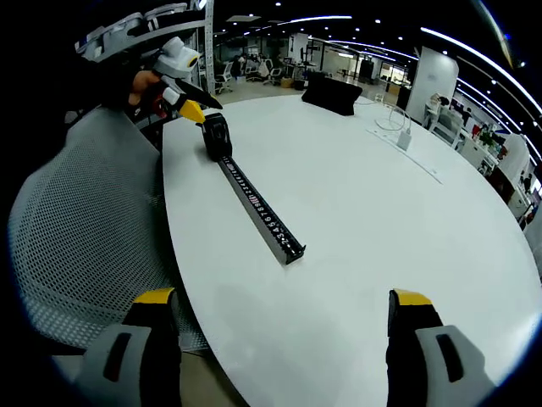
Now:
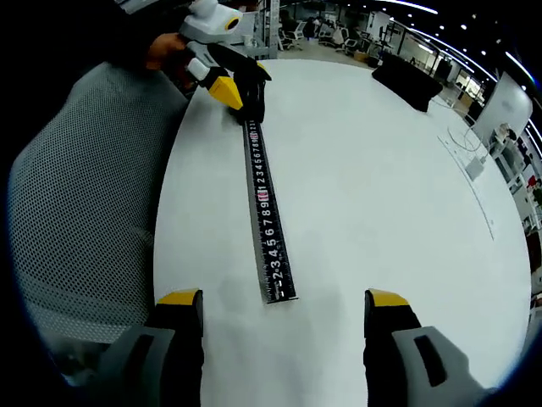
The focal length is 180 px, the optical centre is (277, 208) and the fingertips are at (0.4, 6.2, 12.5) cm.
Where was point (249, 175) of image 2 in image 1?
[240, 194]
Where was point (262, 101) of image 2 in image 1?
[228, 139]
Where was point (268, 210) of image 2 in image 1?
[269, 218]
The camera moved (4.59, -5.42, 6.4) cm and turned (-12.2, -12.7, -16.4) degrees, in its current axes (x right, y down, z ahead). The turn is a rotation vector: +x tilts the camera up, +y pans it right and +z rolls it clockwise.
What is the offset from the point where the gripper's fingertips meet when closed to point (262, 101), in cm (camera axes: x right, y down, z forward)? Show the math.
Match in image 1: (228, 139)
Lens distortion: large, but it has little effect on this depth
Without the rotation = (228, 139) rotated by (12.2, 12.7, 16.4) degrees = (294, 86)
Shift in x = 294 - 262 = 32 px
Pixels from centre = 294 - 277 = 17 px
Depth = (focal length * move right - pixels from centre * move ahead) / shift = (180 * 4.59 - 17 * 6.4) / 32 = (826.2 - 108.8) / 32 = 717.4 / 32 = 22.4 cm
Right of the camera ~ -2.1 cm
Down from the camera ~ -15.2 cm
From the fingertips = (right, down, depth) - fingertips = (-2.1, -15.2, 22.4) - (0.4, 6.2, 12.5) = (-2.5, -21.4, 9.9) cm
Between the fingers? no
